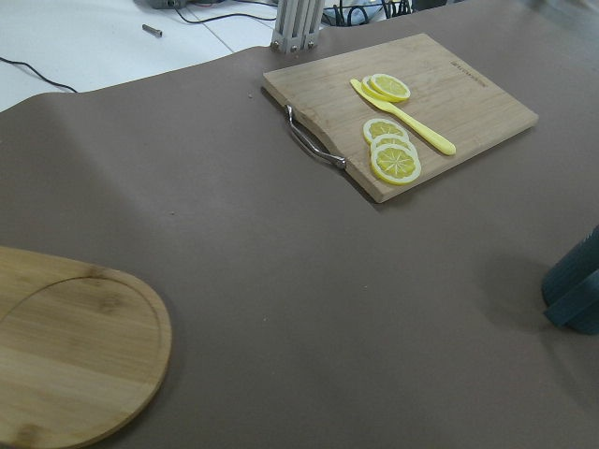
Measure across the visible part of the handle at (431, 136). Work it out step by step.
Real span ≈ 10.1 cm
Edge pixels: (391, 106), (454, 153)
Apparent span = √((454 − 391)² + (153 − 106)²) = 79 px
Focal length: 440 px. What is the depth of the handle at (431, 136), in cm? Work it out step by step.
Distance from the camera = focal length × real span / apparent span = 440 × 10.1 / 79 = 56.3 cm
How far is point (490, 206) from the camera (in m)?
0.510
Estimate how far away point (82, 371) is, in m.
0.310
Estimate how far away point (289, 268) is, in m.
0.407
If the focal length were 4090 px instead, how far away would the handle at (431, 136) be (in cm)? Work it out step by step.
Distance from the camera = focal length × real span / apparent span = 4090 × 10.1 / 79 = 522.9 cm
